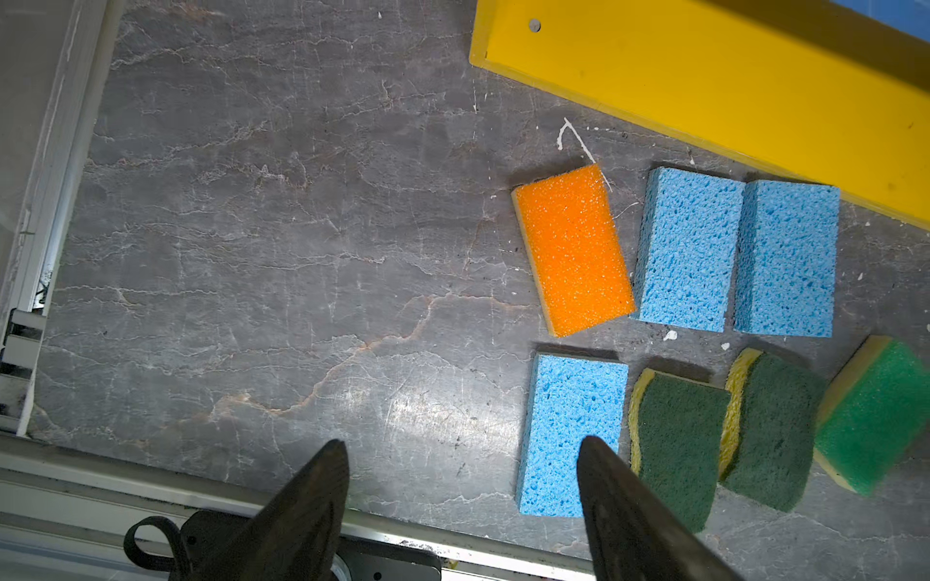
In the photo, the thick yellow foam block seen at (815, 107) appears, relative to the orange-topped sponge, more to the right.
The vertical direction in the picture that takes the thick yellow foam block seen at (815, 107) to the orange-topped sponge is down.
